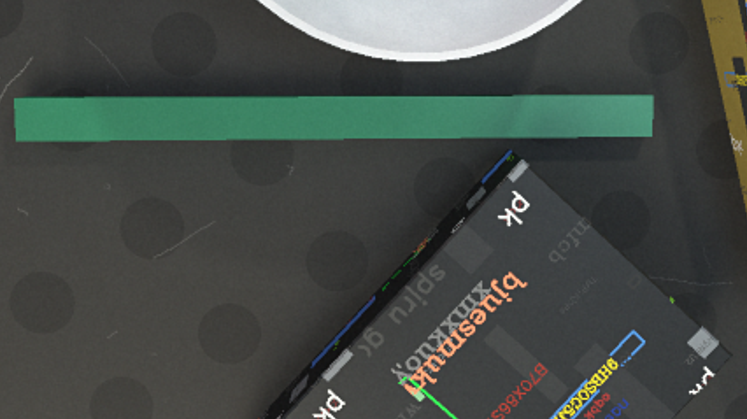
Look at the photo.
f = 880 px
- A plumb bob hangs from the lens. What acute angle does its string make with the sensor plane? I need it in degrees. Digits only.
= 80
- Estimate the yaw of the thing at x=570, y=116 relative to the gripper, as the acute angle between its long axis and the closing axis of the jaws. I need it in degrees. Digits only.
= 2
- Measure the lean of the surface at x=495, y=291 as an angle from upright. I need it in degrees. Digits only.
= 90
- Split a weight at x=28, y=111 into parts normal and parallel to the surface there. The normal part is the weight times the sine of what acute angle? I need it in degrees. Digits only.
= 90
